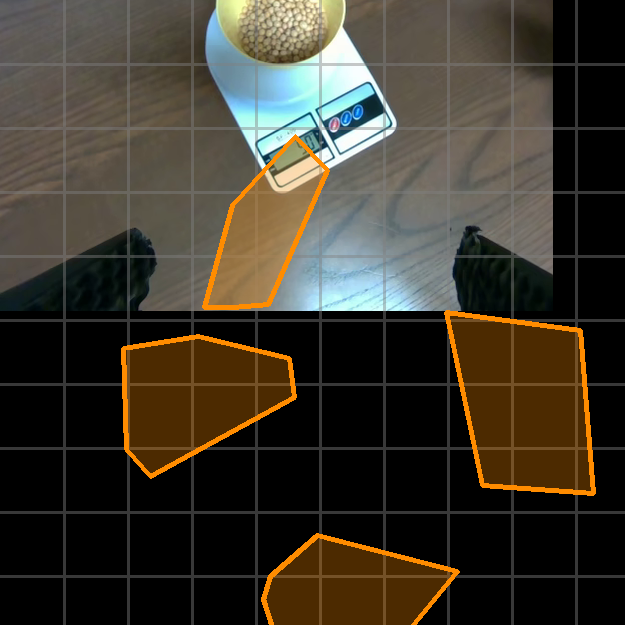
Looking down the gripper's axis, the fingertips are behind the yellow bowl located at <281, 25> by 0.27 m.
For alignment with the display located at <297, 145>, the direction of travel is left.
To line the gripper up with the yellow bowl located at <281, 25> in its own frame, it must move 0.03 m up.
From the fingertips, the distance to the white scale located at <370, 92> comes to 0.28 m.
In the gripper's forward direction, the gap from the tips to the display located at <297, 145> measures 0.23 m.
